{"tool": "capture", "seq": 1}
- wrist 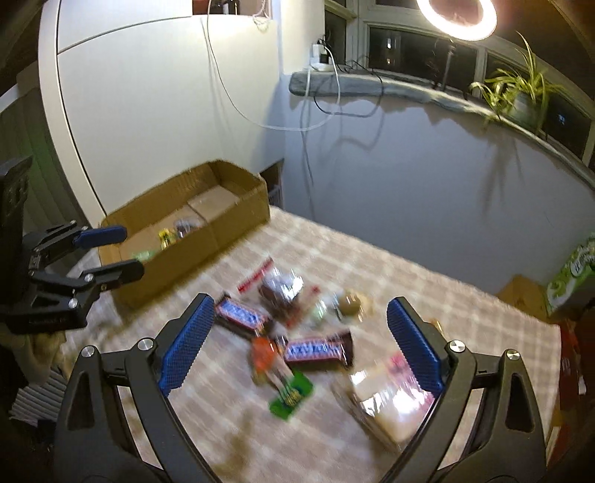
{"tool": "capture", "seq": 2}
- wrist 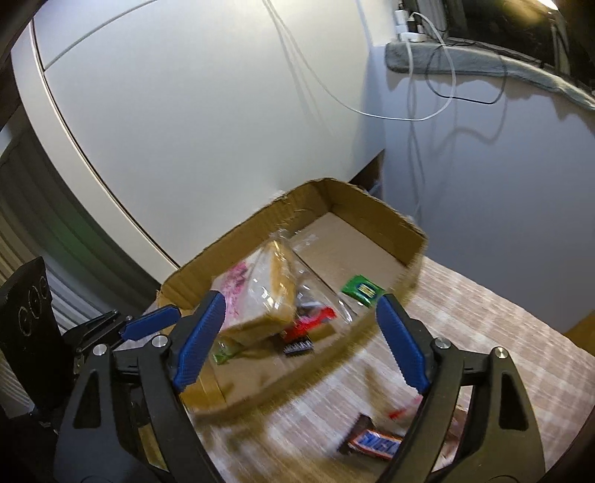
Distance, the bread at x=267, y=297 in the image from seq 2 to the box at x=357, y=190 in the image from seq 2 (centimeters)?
14.7

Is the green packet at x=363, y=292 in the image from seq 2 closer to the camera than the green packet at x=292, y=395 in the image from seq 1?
nope

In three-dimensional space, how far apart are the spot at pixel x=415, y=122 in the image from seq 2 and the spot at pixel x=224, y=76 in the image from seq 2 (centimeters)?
48.6

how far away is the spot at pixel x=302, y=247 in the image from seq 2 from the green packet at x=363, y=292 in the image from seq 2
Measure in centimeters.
10.3

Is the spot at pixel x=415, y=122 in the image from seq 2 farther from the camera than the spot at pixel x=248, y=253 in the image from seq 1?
yep

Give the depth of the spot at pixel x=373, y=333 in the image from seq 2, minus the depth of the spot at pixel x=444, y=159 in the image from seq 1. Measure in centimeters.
-31.4

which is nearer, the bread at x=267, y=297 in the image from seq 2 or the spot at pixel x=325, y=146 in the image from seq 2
bread at x=267, y=297 in the image from seq 2

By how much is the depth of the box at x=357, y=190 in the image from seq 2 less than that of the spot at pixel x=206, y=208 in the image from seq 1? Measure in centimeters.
13.6

